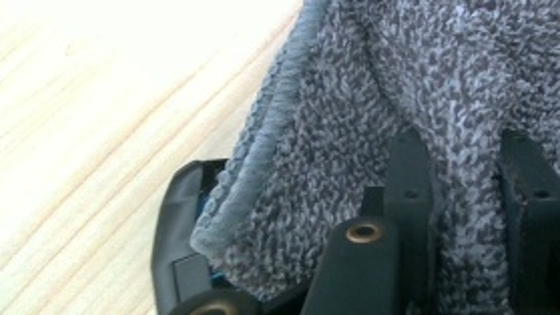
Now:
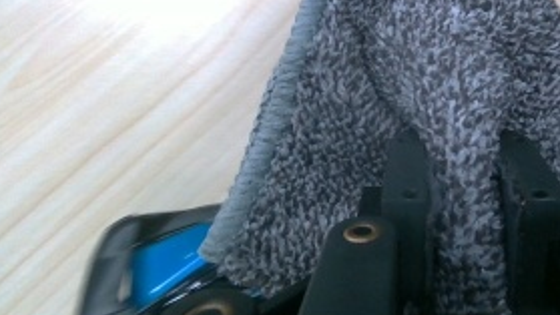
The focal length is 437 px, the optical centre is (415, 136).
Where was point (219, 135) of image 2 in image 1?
hidden
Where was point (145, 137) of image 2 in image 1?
[198, 95]
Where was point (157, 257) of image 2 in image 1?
hidden
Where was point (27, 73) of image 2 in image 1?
[80, 39]
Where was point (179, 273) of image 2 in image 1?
hidden
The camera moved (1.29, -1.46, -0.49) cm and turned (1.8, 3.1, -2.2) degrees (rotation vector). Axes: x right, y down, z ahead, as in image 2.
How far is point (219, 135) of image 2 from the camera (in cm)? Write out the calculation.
Match in image 1: hidden, so can't triangulate
Estimated depth ≈ 17.3 cm
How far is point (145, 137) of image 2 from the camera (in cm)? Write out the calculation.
Match in image 1: (198, 95)
Lens distortion: small
Corrected for the turn = (198, 95) rotated by (-1.8, -3.1, 2.2) degrees = (170, 99)
Parallax in y = 99 - 137 = -38 px
Pixels from centre = 99 - 136 = -37 px
Depth = (focal length × move down - pixels from centre × move ahead) / parallax = (437 × (-1.46) - (-37) × (-0.49)) / (-38) = (-638.02 - 18.13) / (-38) = -656.15 / (-38) = 17.3 cm
